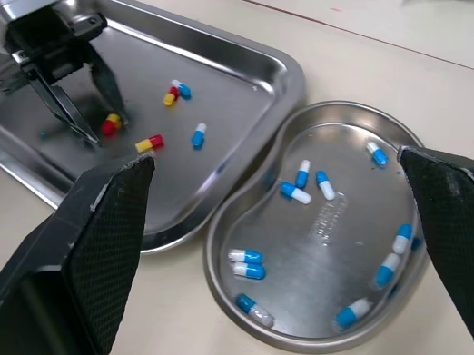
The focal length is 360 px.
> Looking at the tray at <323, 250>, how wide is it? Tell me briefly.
Measured across, the tray at <323, 250> comes to 4.4 in.
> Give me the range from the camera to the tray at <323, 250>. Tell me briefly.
In this image, the depth of the tray at <323, 250> is roughly 8.6 in.
